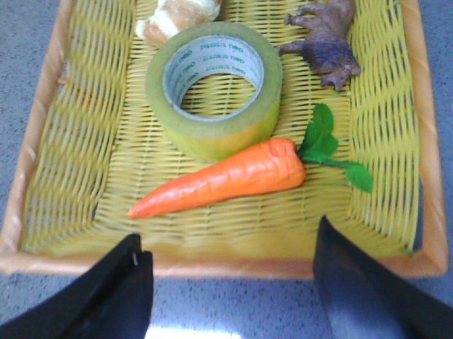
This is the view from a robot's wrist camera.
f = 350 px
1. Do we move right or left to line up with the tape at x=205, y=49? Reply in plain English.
Relative to the gripper, the tape at x=205, y=49 is on the left.
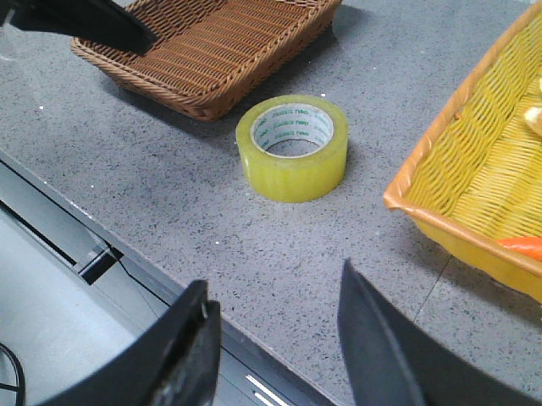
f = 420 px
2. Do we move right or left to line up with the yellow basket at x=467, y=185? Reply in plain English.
Relative to the gripper, the yellow basket at x=467, y=185 is on the right.
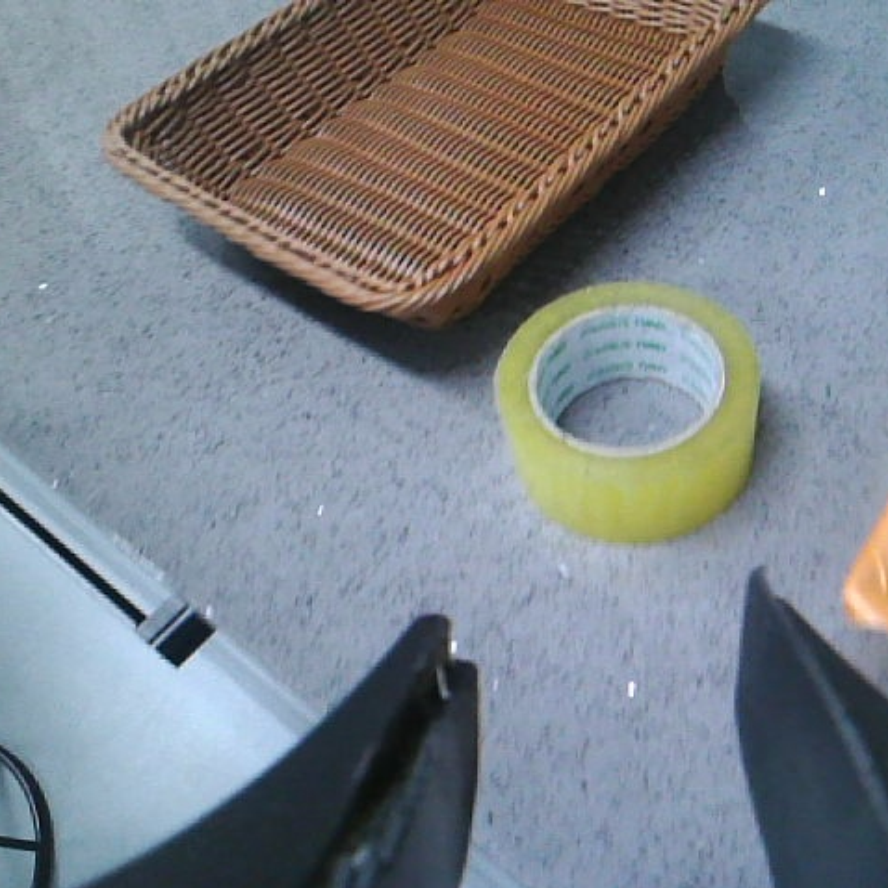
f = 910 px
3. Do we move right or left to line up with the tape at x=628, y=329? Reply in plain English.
Relative to the gripper, the tape at x=628, y=329 is on the right.
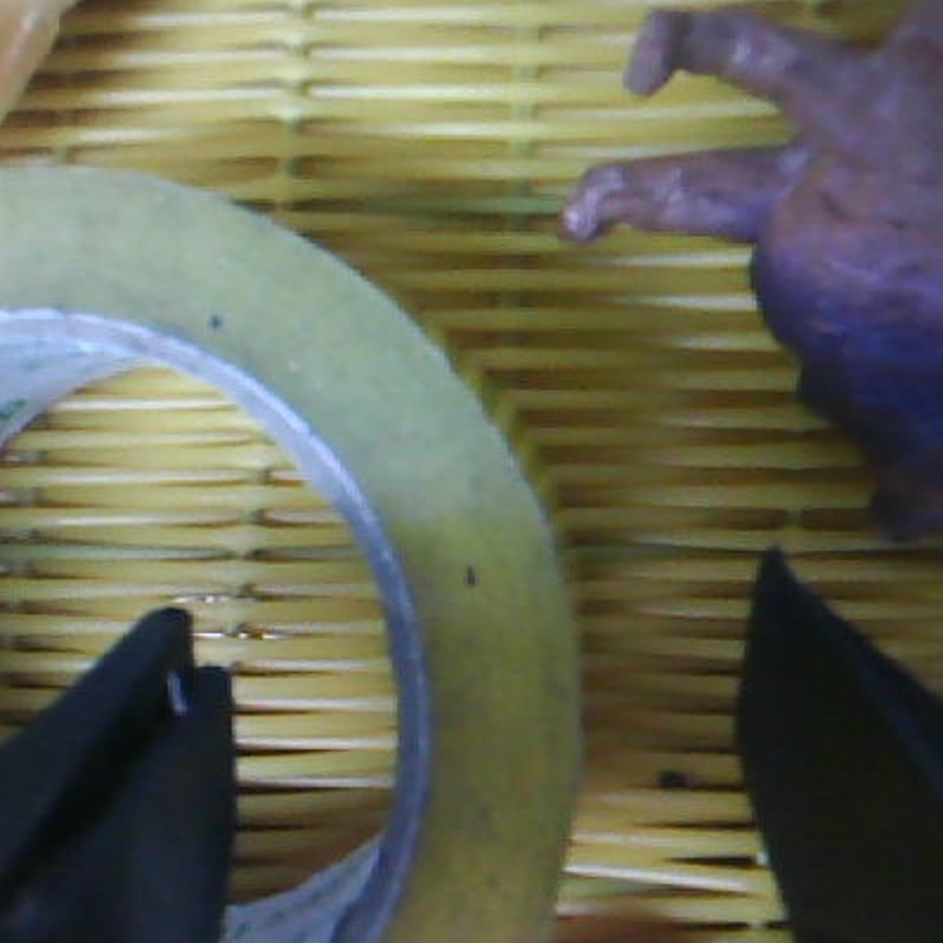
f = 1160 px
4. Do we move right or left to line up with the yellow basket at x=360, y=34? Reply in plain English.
Relative to the gripper, the yellow basket at x=360, y=34 is on the left.
